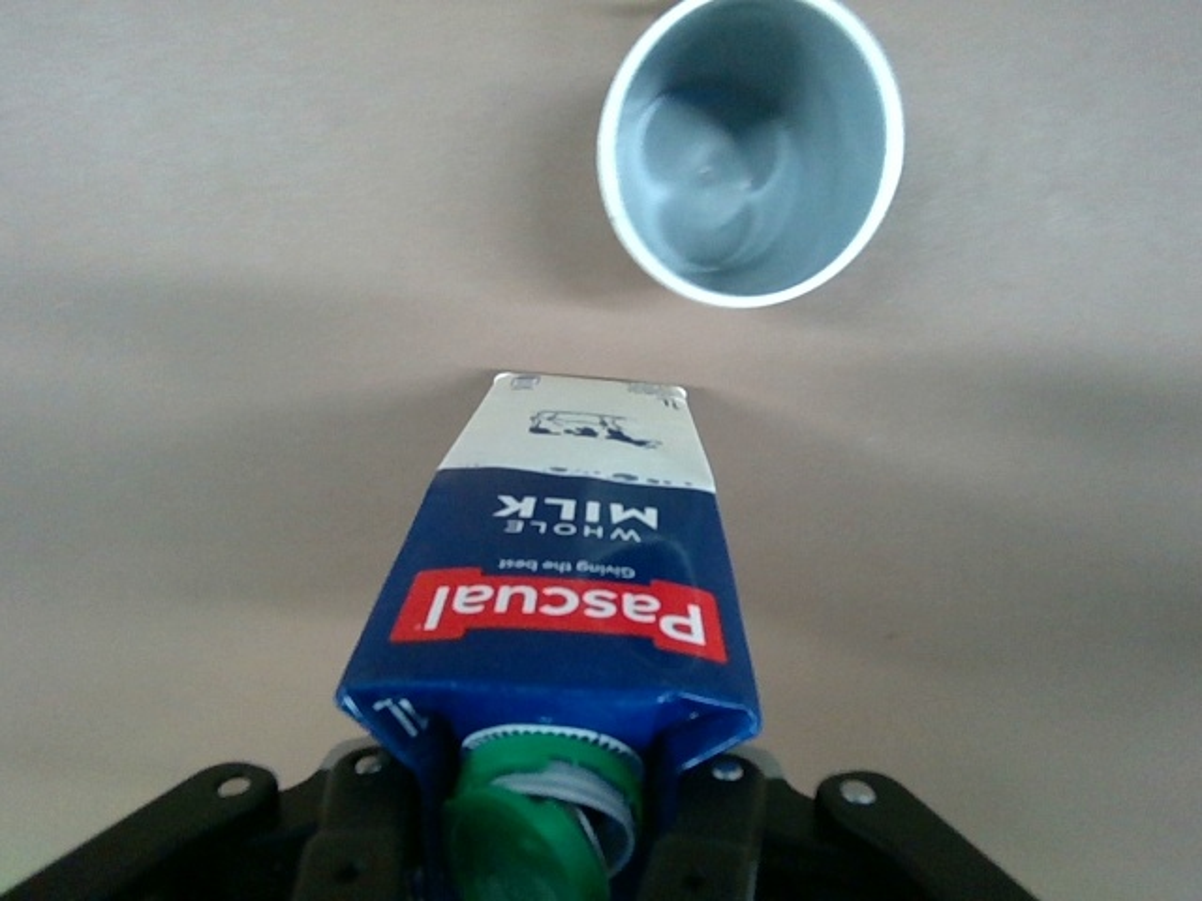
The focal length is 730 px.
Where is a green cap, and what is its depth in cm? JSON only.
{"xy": [539, 817], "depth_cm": 10.7}
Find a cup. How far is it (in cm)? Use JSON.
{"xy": [748, 139], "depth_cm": 27.7}
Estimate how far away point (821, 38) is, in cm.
20.0
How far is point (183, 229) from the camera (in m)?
0.29
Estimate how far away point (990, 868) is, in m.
0.09
